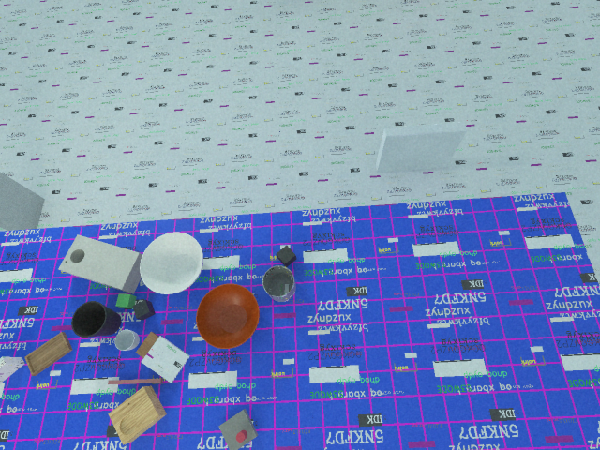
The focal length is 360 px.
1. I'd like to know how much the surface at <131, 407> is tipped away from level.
1°.
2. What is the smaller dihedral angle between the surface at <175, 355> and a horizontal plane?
9°.
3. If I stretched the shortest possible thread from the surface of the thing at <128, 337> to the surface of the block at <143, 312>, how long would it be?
2.9 cm.
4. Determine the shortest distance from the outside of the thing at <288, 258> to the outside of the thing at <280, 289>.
1.5 cm.
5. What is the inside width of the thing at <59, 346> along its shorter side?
4.4 cm.
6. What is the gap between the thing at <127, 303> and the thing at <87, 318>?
1.2 cm.
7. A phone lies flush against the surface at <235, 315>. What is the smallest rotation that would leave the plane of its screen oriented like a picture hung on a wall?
90°.
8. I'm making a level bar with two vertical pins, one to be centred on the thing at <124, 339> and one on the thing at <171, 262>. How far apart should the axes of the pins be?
20.5 cm.
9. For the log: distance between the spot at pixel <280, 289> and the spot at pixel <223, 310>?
15.0 cm.
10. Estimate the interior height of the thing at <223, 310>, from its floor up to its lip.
5.4 cm.
